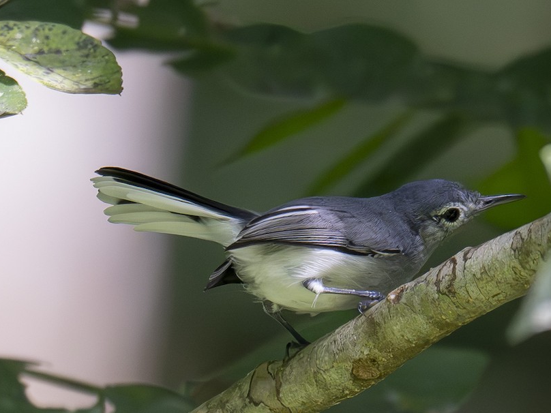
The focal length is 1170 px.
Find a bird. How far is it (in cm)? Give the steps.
Pixel: (303, 238)
Endpoints: (107, 219), (519, 200)
Span in pixels = √((519 − 107)² + (219 − 200)²) = 412 px
Actual span ≈ 10.4 cm
Distance = focal length × actual span ÷ span in pixels = 1170 × 10.4 ÷ 412 = 29.5 cm
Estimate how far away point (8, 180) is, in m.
0.385
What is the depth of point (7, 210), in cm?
38.8
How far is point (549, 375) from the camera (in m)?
0.380
